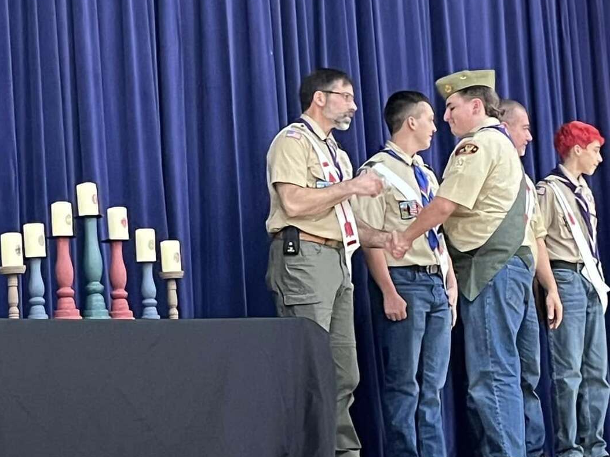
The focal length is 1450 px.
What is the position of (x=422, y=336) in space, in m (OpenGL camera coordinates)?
(0.41, -0.38, -5.11)

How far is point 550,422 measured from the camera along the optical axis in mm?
6219

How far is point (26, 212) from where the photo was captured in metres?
4.75

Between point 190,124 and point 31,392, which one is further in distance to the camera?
point 190,124

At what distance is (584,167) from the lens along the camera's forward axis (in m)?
5.82

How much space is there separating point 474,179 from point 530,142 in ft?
5.60

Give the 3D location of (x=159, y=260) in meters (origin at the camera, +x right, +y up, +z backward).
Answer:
(-0.51, -0.11, -5.12)

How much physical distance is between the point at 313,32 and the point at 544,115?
1.22 m

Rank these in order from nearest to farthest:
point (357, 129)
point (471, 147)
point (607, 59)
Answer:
point (471, 147)
point (357, 129)
point (607, 59)

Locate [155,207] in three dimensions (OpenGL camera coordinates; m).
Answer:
(-0.52, 0.07, -5.04)

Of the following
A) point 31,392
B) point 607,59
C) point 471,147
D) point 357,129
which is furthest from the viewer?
point 607,59

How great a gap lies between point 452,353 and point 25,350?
2.48 metres

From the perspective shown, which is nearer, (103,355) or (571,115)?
(103,355)

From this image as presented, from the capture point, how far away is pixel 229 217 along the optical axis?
5231 mm

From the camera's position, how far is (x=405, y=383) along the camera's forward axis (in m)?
5.07

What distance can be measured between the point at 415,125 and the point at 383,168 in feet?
0.63

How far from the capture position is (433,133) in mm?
5204

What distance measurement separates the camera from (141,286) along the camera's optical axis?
456 centimetres

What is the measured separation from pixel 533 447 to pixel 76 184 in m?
2.04

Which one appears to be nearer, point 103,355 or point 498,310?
point 103,355

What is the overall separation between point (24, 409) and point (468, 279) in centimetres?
167

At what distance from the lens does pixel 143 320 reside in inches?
154

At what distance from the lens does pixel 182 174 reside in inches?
201
